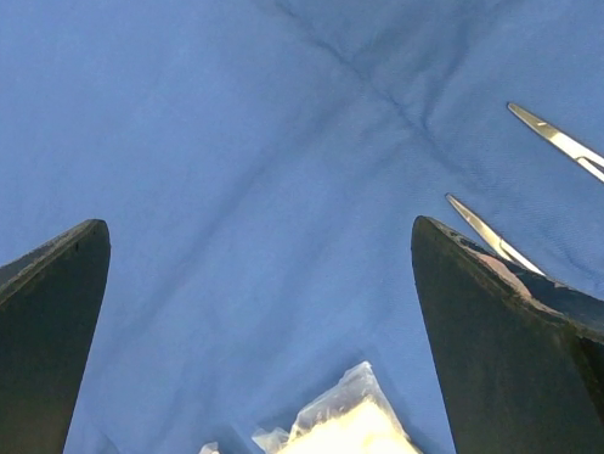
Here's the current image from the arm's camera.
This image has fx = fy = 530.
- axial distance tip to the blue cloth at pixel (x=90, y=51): 8.1 inches
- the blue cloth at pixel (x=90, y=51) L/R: left
